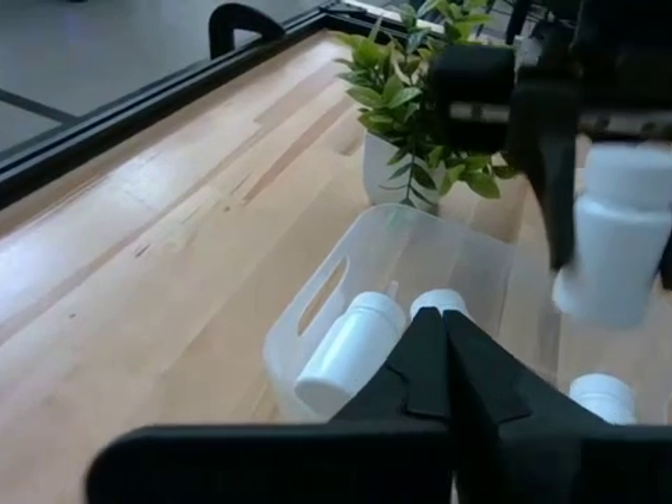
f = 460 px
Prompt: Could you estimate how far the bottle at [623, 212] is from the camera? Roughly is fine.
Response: About 17 cm.

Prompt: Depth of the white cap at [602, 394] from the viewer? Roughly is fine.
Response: About 25 cm.

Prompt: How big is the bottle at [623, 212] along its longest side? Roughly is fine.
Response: About 7 cm.

